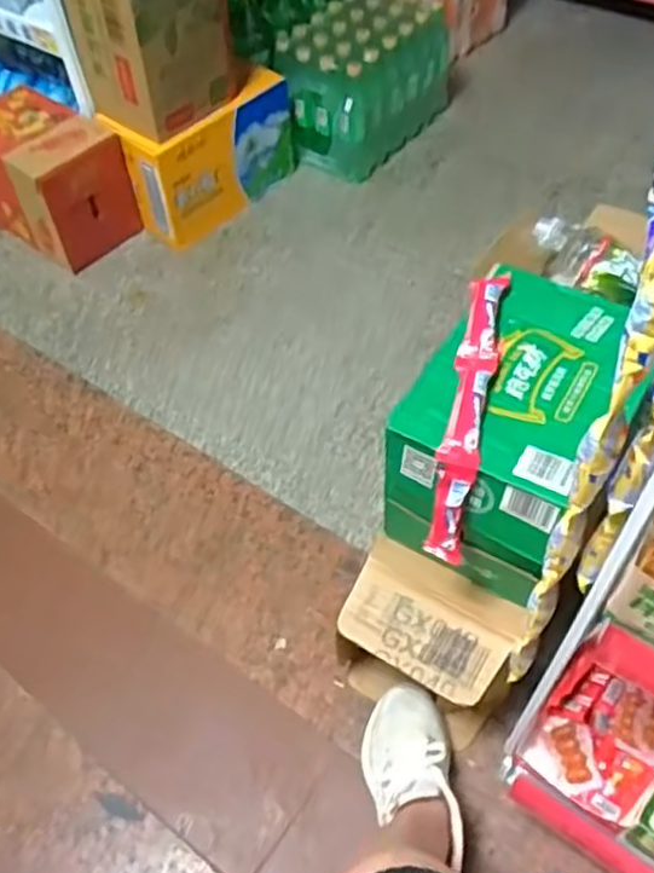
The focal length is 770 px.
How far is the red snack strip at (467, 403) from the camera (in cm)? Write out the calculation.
Edge pixels: (493, 276), (438, 560)
Real span ≈ 28.9 cm
Apparent span = √((493 - 438)² + (560 - 276)²) = 289 px
Distance = focal length × real span / apparent span = 770 × 28.9 / 289 = 77.0 cm
